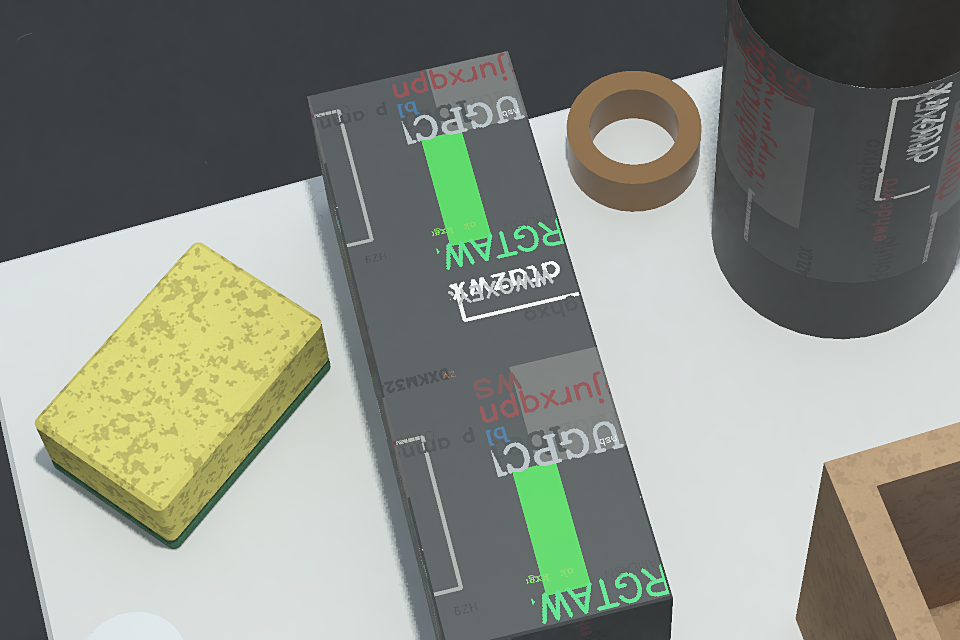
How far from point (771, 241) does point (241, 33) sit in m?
0.975

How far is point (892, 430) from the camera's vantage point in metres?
0.825

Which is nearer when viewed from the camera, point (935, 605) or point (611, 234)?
point (935, 605)

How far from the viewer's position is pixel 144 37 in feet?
5.663

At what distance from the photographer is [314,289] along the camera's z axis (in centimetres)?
86.2

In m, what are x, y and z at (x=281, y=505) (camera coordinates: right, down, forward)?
(-0.067, 0.063, 0.823)

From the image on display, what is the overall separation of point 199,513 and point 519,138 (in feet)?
0.544

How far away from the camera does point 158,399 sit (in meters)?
0.805

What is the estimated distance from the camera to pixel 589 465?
2.450 ft

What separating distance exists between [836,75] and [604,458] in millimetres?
138

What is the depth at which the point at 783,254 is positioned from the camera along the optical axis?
805 millimetres

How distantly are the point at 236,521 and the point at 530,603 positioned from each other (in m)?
0.137

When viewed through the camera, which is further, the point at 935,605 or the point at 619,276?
the point at 619,276

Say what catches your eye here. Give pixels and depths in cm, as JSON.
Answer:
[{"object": "sponge", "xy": [185, 394], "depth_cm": 80.6}]

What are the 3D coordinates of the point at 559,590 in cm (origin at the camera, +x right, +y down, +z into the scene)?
(2.4, 8.1, 72.7)

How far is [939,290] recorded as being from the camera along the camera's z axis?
845 mm

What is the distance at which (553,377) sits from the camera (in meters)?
0.762
